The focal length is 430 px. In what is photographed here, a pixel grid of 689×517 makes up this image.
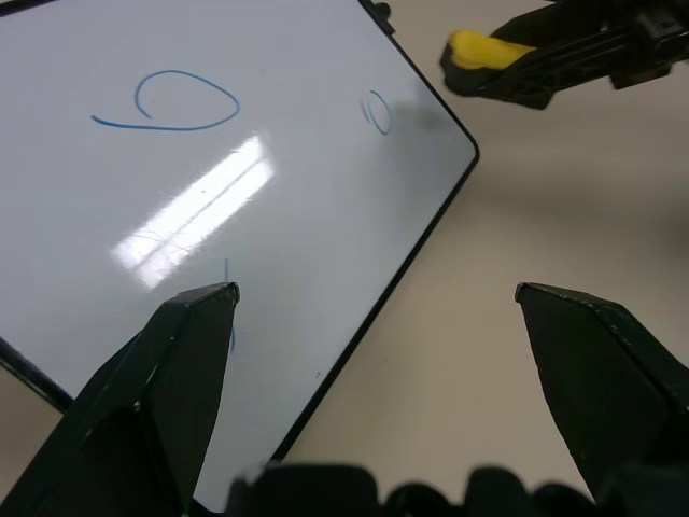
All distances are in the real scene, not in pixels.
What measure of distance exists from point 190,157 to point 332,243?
7.7 cm

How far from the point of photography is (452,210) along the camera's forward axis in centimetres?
27.8

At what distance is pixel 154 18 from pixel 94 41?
0.03 meters

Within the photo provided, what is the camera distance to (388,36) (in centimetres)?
28.6

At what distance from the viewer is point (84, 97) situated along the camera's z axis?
0.17 metres

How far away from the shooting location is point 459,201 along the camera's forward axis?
28.5cm

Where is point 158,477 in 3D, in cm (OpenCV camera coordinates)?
(-2.8, 3.3, 6.4)

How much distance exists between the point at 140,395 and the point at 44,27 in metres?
0.18

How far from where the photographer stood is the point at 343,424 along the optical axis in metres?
0.19

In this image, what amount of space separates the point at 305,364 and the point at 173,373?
12.4 centimetres

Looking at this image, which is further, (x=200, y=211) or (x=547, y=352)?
(x=200, y=211)

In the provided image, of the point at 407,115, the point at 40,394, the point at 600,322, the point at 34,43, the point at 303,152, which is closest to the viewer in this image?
the point at 600,322

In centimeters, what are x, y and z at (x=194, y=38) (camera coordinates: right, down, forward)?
(-7.2, -10.7, 20.3)

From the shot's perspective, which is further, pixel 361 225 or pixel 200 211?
pixel 361 225

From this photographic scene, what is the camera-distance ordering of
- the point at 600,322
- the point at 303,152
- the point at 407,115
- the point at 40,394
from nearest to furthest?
the point at 600,322 → the point at 40,394 → the point at 303,152 → the point at 407,115

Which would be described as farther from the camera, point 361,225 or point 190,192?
point 361,225

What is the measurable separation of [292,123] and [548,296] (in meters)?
0.17

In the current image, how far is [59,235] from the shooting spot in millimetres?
149

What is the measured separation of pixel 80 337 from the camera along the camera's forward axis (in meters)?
0.14

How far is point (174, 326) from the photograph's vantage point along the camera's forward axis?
0.231 ft

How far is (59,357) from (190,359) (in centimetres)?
9.8

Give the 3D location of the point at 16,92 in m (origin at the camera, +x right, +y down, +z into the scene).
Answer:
(-0.120, -0.062, 0.154)

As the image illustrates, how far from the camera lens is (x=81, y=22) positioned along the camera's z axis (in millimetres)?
175
